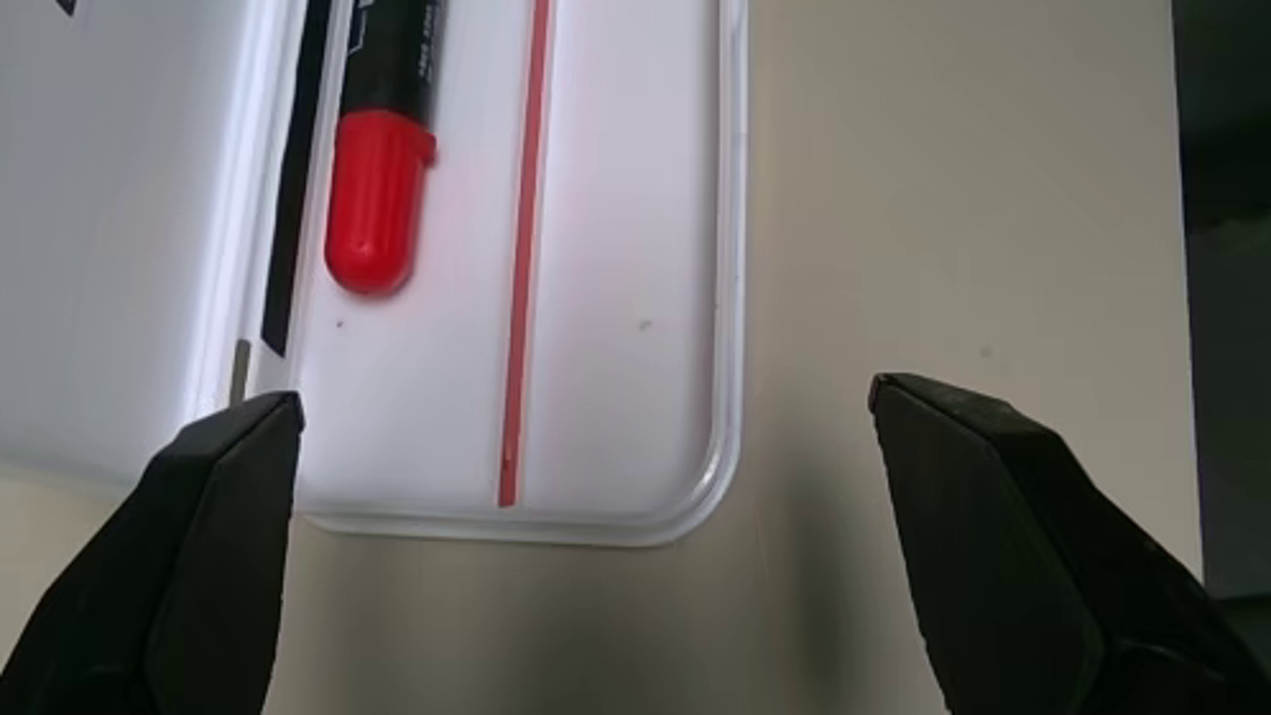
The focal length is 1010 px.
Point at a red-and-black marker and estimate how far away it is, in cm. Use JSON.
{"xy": [384, 141], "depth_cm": 18.3}
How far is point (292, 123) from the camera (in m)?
0.19
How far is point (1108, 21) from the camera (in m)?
0.17
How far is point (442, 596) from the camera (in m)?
0.17
